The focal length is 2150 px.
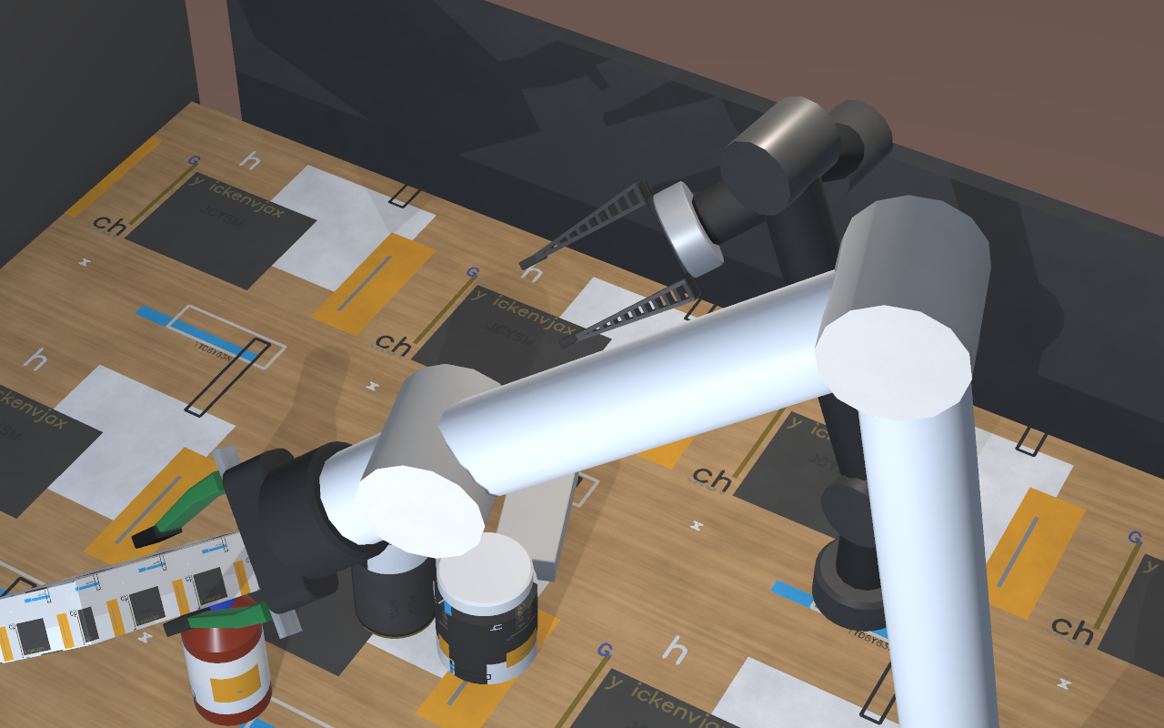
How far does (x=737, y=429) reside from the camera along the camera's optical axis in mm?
1853

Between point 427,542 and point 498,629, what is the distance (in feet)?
1.31

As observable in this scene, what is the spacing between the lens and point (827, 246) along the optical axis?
151.0 cm

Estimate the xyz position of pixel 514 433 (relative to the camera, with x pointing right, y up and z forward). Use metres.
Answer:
(-0.037, -0.038, 1.163)

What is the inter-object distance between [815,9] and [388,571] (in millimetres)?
2035

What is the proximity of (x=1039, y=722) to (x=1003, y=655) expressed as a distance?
0.07m

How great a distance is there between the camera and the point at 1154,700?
5.426 ft

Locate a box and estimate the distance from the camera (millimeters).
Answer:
[124,597], 1303 millimeters

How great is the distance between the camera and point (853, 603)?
1.68 m

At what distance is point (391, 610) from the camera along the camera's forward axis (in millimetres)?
1659

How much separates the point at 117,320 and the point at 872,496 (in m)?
1.00

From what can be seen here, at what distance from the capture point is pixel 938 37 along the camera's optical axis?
340.4 cm

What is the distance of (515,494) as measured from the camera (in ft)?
5.79

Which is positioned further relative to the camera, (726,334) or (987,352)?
(987,352)

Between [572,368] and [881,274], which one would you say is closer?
[881,274]

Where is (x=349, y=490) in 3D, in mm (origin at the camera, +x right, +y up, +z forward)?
(-133, -72, 1233)

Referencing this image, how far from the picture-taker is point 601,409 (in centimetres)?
112.8

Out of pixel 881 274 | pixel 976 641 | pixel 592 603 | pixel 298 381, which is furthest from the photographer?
pixel 298 381
